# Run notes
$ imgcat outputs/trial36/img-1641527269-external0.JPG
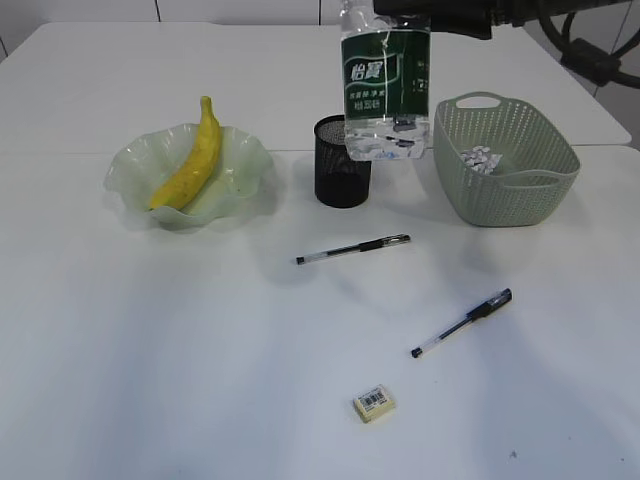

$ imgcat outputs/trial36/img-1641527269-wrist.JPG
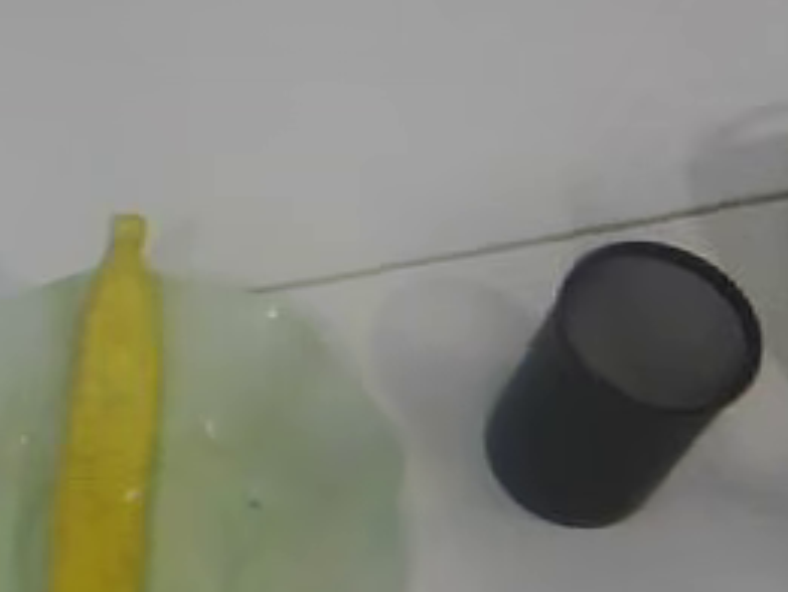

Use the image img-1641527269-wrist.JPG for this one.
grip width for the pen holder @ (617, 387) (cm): 7.6
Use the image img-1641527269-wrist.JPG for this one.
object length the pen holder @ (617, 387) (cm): 12.6
